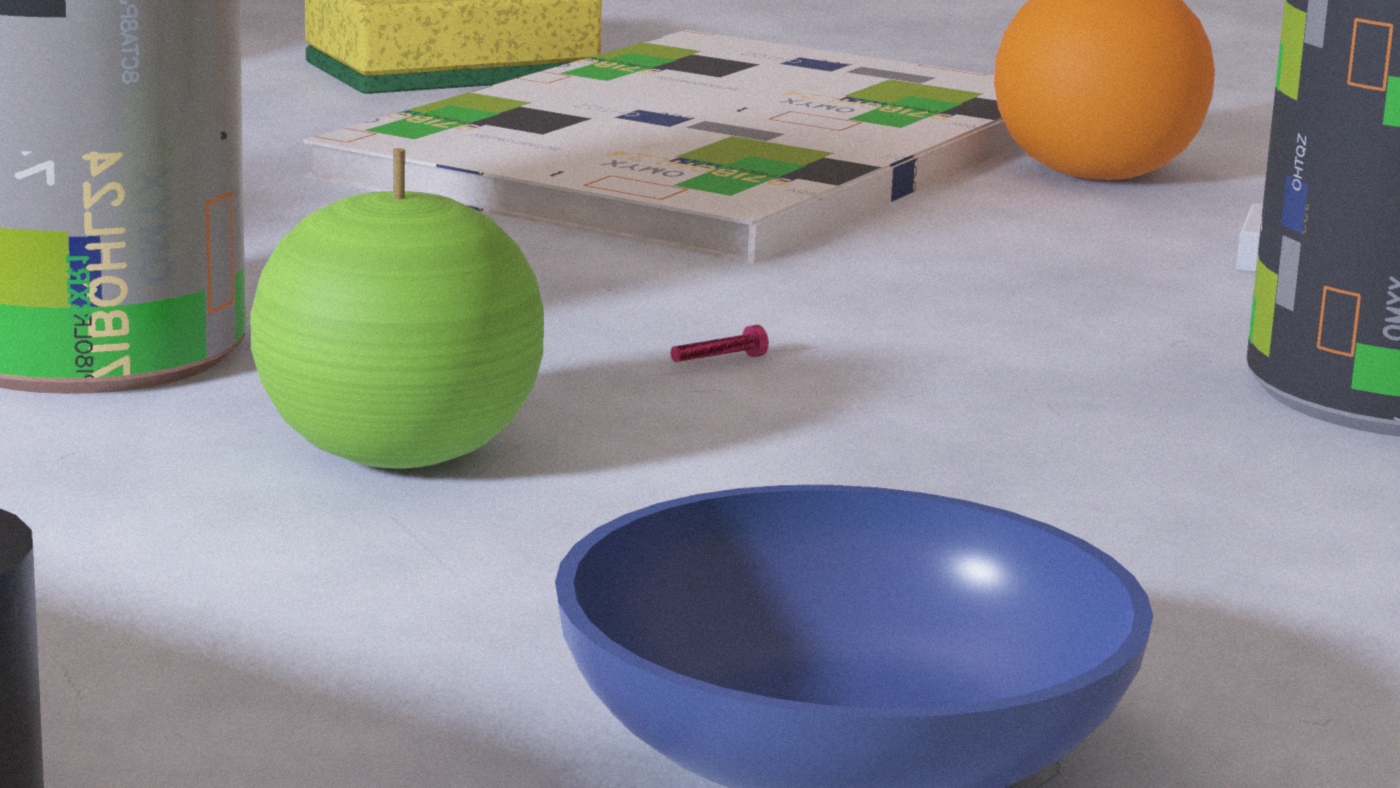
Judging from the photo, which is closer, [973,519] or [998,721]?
[998,721]

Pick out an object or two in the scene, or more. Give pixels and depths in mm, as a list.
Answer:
- sponge (446, 40): 910 mm
- bolt (727, 345): 637 mm

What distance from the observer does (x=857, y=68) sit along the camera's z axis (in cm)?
91.8

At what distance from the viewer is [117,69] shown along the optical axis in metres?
0.576

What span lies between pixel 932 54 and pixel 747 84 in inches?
5.55

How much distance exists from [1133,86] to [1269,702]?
0.355 meters

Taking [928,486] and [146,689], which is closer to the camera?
[146,689]

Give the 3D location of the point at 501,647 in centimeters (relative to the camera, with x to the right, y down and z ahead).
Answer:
(-3.5, 4.5, 47.8)

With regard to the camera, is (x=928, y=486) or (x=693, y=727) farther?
(x=928, y=486)

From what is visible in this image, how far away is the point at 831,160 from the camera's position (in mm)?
789

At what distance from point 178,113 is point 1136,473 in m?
0.222

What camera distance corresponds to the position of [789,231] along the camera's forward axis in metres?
0.737

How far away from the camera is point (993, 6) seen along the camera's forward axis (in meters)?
1.106

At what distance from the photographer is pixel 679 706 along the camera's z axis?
0.399 metres

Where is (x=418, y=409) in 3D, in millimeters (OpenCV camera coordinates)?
(-56, 3, 536)

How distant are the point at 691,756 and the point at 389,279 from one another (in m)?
0.159

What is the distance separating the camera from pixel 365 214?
0.544 m

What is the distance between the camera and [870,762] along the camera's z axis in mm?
394
